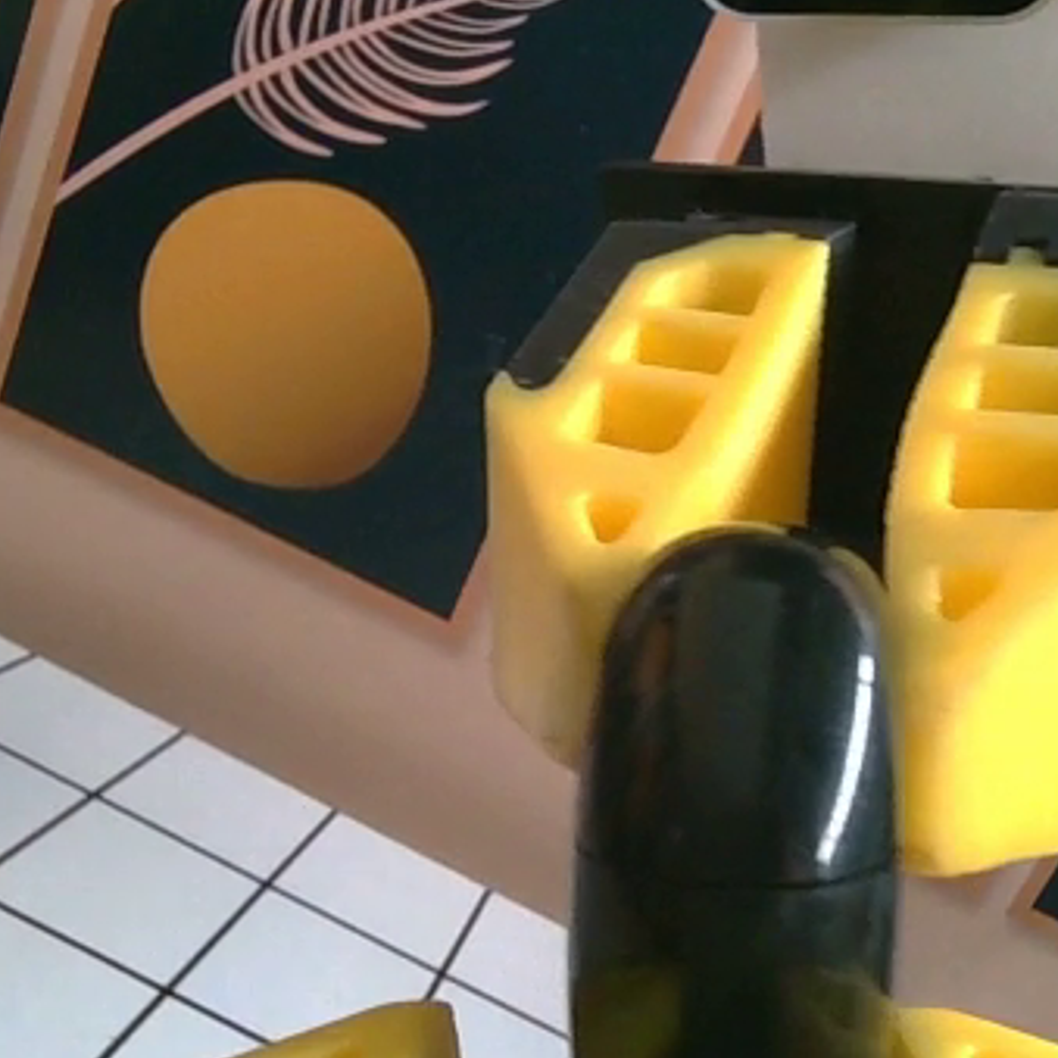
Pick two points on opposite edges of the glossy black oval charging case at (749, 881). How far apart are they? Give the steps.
Real span ≈ 1.9 cm
Edge pixels: (575, 881), (894, 881)
Apparent span = 894 - 575 = 319 px
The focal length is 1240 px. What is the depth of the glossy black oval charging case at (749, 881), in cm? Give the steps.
Distance = focal length · real span / apparent span = 1240 · 1.9 / 319 = 7.4 cm
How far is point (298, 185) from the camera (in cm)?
69.4
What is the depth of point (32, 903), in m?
0.541
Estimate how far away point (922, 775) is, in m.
0.087
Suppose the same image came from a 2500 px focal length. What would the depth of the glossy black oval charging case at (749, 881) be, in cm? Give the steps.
Distance = focal length · real span / apparent span = 2500 · 1.9 / 319 = 14.9 cm
